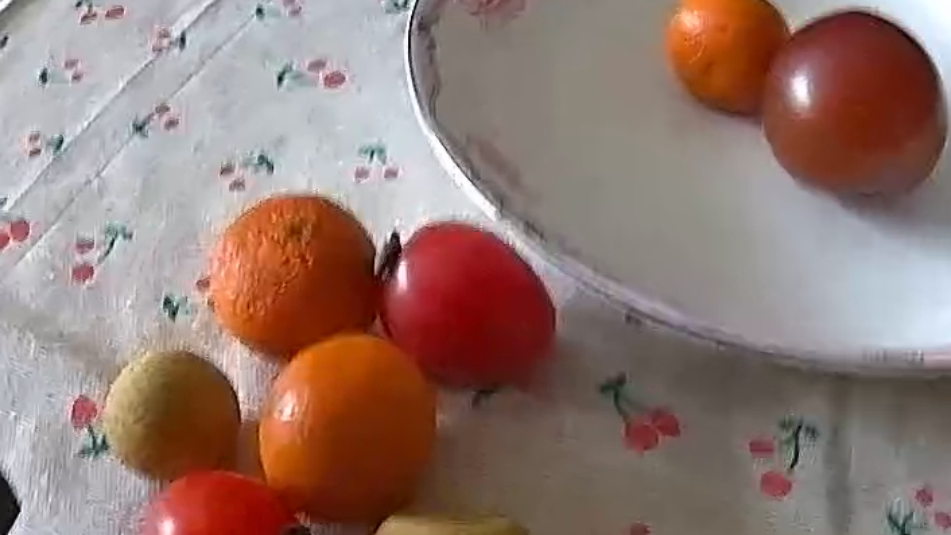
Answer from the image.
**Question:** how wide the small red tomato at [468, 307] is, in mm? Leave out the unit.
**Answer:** 32

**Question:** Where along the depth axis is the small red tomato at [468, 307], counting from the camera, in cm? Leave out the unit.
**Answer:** 18.1

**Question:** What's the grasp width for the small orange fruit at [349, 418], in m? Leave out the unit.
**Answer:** 0.030

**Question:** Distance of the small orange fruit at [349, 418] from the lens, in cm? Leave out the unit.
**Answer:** 16.6

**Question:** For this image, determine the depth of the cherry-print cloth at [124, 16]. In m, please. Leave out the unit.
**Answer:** 0.271

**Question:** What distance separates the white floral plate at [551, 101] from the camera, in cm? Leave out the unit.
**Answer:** 22.9

